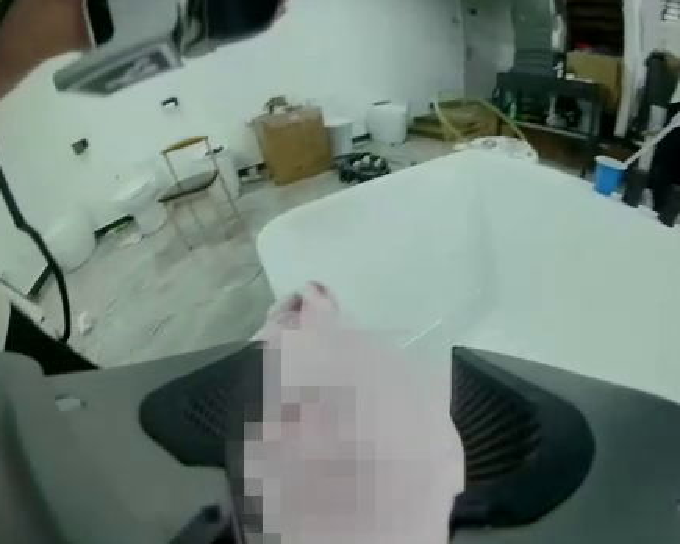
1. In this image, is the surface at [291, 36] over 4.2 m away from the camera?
no
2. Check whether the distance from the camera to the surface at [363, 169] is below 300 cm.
yes
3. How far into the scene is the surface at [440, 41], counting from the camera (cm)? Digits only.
238.3
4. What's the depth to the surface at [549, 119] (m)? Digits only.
1.473
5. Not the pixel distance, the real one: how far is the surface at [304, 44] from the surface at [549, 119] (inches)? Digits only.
109.9
